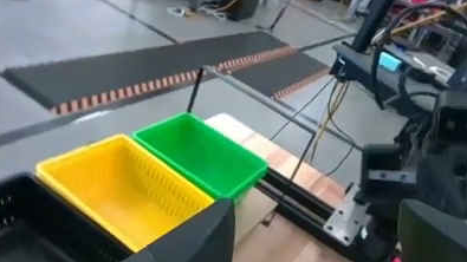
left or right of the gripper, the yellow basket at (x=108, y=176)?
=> left
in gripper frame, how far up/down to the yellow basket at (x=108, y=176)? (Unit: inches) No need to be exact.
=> 6in down
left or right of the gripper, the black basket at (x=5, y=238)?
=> left
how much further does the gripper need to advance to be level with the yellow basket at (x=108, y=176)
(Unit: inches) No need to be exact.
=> 13in
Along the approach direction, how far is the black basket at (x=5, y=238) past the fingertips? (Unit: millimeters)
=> 227mm
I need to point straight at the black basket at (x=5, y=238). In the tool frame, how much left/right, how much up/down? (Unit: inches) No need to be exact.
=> 11in left, 6in down
